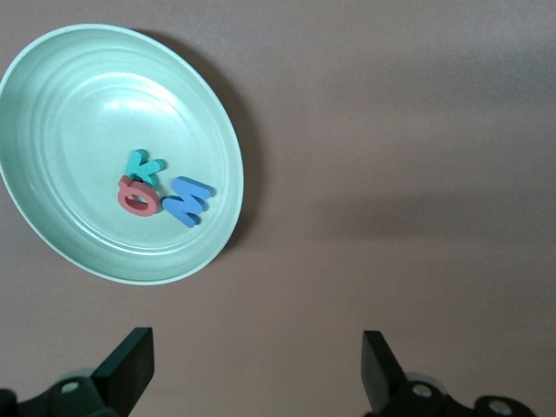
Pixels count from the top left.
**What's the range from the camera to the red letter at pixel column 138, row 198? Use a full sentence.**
Seen from the camera, the red letter at pixel column 138, row 198 lies at a depth of 29.2 centimeters.

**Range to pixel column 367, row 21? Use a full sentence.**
Seen from the camera, pixel column 367, row 21 lies at a depth of 23.4 centimeters.

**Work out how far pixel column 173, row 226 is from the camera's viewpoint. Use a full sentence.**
Seen from the camera, pixel column 173, row 226 lies at a depth of 30.2 centimeters.

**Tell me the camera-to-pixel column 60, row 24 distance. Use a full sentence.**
The depth of pixel column 60, row 24 is 26.2 centimeters.

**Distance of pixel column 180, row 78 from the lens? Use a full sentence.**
Pixel column 180, row 78 lies at roughly 25.2 centimeters from the camera.

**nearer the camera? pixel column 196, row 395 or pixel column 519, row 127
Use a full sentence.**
Of pixel column 196, row 395 and pixel column 519, row 127, the camera is closer to pixel column 519, row 127.

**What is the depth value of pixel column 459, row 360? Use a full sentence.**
Relative to the camera, pixel column 459, row 360 sits at a depth of 31.9 centimeters.

